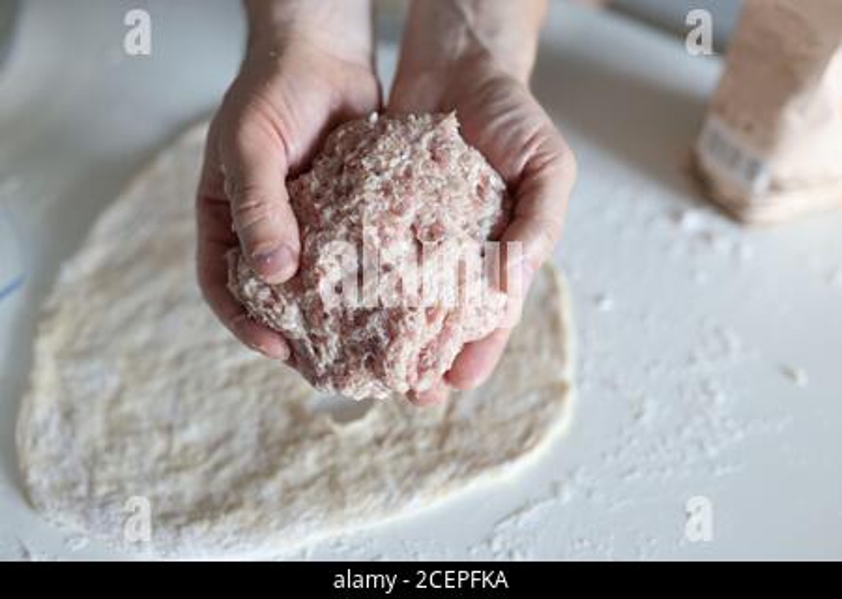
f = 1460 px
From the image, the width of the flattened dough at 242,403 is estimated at 28 cm.
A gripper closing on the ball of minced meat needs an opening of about 11 cm.
